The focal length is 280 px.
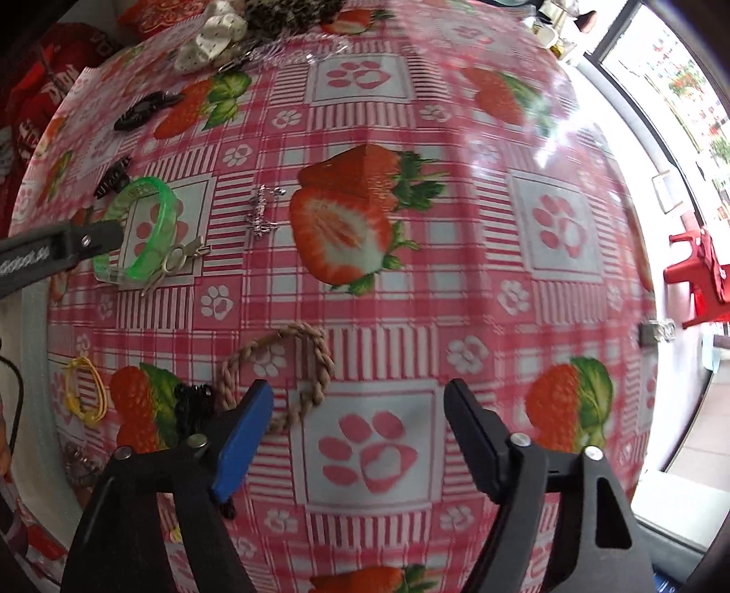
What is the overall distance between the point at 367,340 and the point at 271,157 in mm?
120

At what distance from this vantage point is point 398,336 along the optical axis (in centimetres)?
13.1

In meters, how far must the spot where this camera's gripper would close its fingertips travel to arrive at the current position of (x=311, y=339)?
0.03

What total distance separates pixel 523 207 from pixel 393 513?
0.620 ft

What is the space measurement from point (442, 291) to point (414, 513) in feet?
0.39

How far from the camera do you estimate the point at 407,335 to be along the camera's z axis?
0.13m

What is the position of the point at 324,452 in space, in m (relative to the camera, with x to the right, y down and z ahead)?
(-0.016, 0.069, 0.125)

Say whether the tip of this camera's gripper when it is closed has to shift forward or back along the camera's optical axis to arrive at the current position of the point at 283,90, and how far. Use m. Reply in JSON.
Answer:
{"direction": "forward", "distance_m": 0.021}

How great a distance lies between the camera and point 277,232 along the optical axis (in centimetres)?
13.7

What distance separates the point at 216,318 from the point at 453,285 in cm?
12.1

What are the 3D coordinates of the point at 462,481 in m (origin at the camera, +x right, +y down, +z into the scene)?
(0.056, 0.091, 0.122)

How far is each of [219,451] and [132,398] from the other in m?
0.12

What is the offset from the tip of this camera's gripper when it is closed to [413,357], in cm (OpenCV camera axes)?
(2.5, -1.5, 0.1)

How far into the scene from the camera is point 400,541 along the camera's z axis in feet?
0.39

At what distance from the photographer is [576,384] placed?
0.13m

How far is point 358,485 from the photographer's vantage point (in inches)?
4.81

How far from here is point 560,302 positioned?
0.13 metres

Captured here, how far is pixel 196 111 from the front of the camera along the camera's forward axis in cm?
15.0

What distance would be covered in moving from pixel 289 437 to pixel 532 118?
27.5cm

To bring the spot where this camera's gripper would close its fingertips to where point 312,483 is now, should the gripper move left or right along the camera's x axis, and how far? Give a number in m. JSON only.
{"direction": "left", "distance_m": 0.024}

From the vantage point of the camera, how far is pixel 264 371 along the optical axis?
0.425ft

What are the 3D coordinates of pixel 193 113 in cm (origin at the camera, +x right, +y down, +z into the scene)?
(-12.8, -15.5, 15.0)
